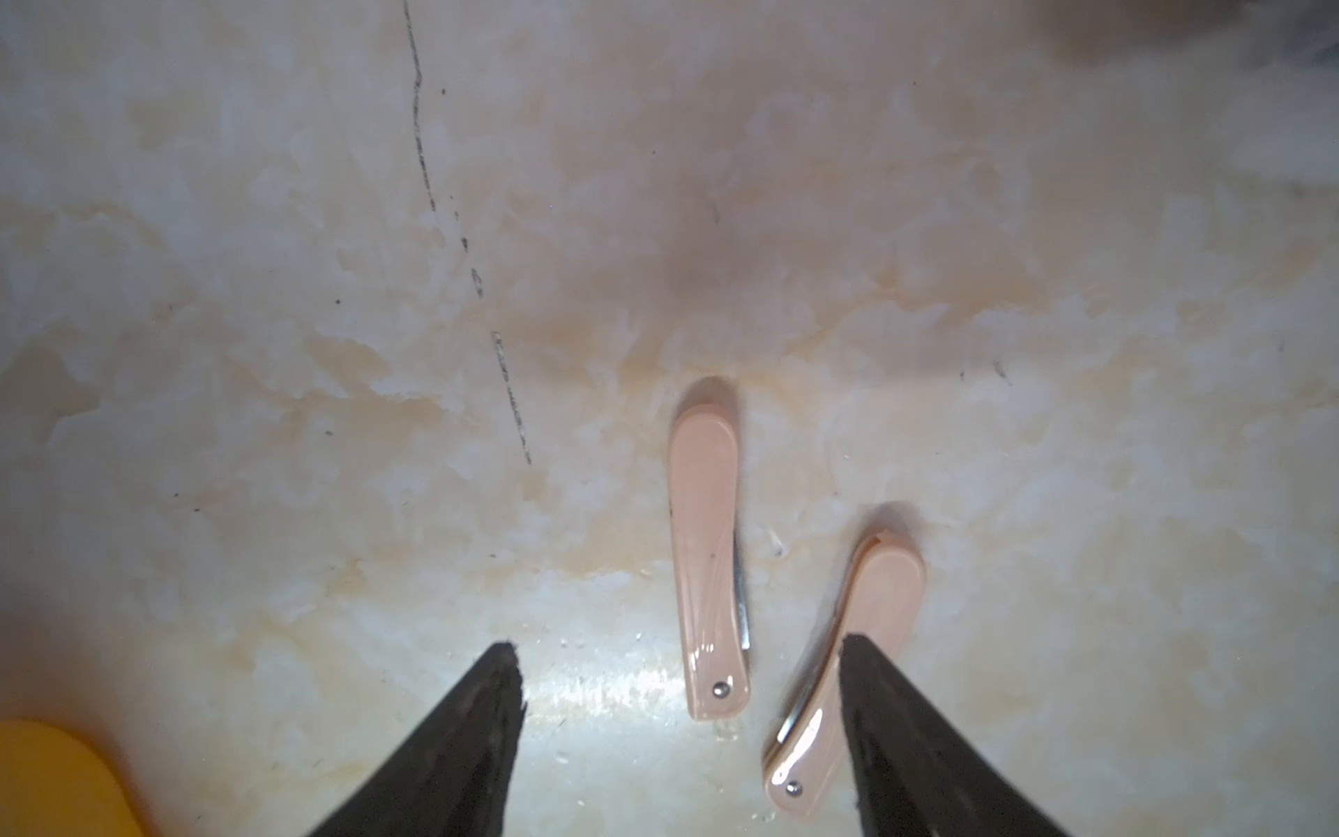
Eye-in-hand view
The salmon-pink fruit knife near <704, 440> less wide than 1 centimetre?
no
